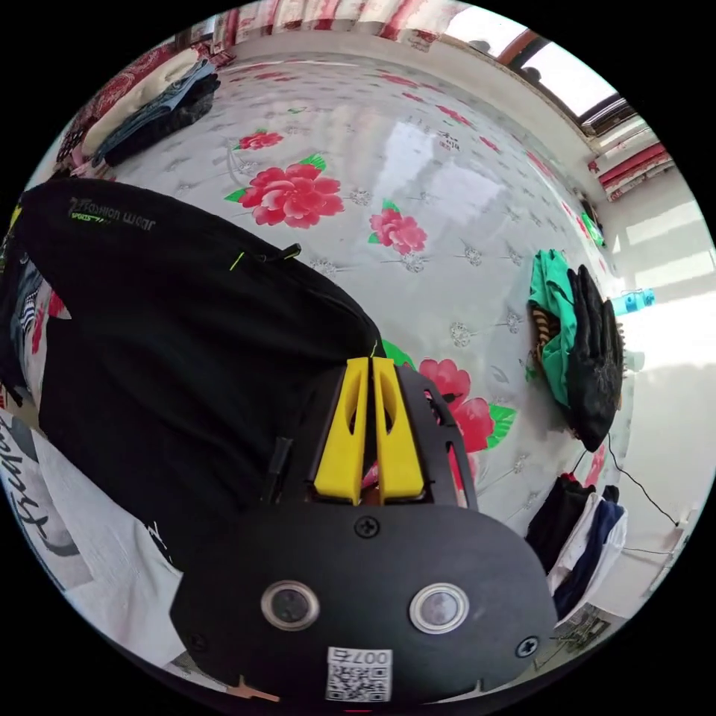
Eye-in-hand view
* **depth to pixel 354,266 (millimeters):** 212
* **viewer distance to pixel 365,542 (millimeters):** 41
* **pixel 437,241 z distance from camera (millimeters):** 238
